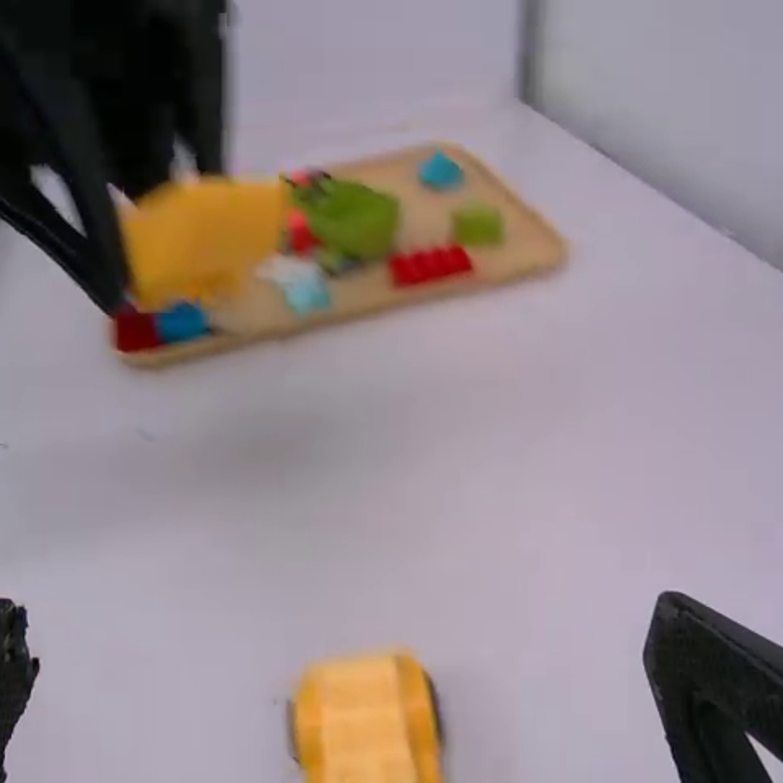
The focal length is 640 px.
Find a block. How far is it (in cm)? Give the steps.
Pixel: (478, 224)
Opposite edges: (452, 225), (503, 225)
Apparent size = 503 - 452 = 51 px
Physical size ~ 4.2 cm
Distance from the camera = focal length * physical size / apparent size = 640 * 4.2 / 51 = 52.7 cm
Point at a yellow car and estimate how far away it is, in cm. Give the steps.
Pixel: (366, 721)
Opposite edges: (291, 717), (437, 717)
Apparent size = 437 - 291 = 146 px
Physical size ~ 5.8 cm
Distance from the camera = focal length * physical size / apparent size = 640 * 5.8 / 146 = 25.4 cm
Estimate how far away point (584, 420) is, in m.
0.39
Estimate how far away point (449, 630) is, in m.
0.30
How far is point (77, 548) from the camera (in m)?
0.37
